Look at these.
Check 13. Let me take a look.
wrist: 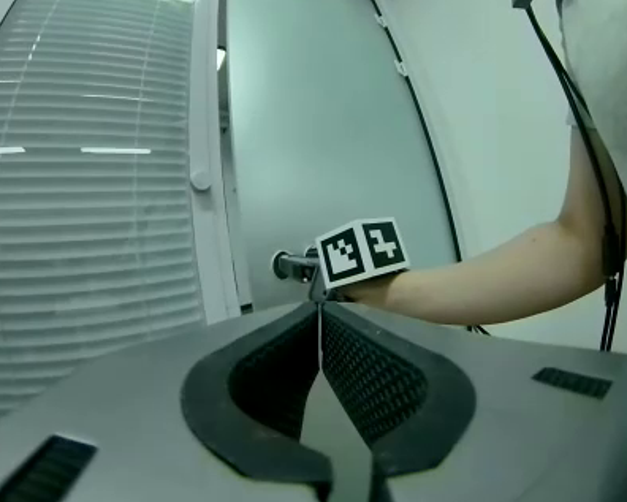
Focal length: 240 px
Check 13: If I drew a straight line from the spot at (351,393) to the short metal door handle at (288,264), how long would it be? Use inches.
11.5
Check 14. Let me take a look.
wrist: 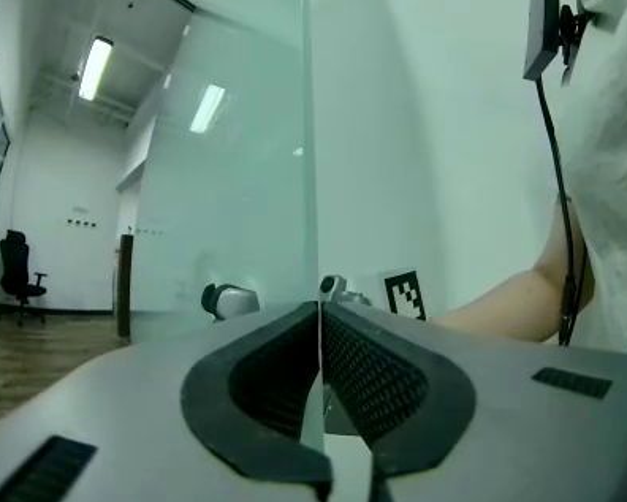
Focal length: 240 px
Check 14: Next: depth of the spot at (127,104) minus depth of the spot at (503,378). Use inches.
103.9
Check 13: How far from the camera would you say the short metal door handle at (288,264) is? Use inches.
15.0
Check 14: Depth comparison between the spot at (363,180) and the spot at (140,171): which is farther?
spot at (140,171)
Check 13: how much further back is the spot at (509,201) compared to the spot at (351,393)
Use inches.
28.3
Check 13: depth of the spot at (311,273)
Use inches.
13.2
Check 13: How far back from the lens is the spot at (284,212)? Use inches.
17.8
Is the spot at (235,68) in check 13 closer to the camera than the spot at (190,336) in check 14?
no
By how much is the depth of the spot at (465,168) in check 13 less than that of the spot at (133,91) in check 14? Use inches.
60.5
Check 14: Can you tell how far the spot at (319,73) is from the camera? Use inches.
25.7
